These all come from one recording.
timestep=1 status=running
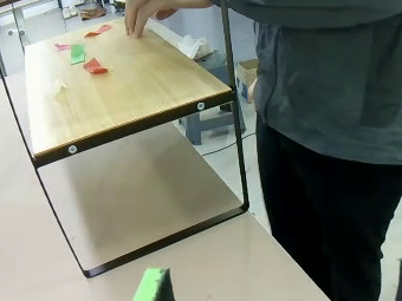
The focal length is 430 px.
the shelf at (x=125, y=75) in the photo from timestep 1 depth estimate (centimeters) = 49.4
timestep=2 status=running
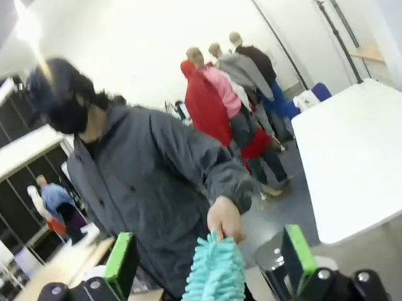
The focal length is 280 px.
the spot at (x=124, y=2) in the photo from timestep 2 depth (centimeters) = 412.3
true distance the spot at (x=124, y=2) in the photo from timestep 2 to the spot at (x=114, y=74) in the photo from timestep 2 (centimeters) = 135.2
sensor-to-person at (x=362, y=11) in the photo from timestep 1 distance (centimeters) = 40.6
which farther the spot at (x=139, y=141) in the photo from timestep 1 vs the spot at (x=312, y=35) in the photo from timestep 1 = spot at (x=139, y=141) in the photo from timestep 1
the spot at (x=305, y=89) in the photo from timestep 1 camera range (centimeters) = 60.0
